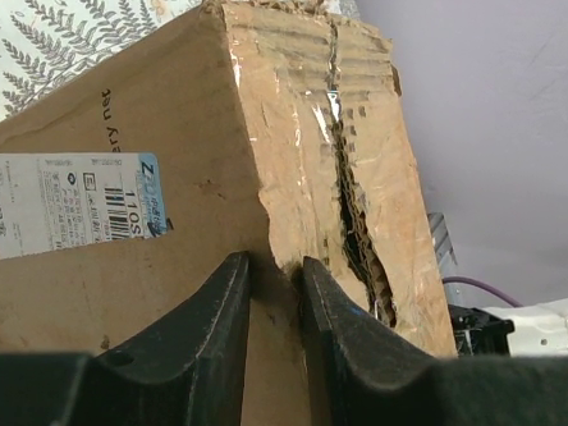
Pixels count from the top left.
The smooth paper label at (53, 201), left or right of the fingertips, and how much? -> 8.6 cm to the left, roughly.
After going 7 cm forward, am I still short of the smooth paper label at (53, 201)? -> No.
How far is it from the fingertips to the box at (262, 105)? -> The fingertips are 4.7 cm from the box at (262, 105).
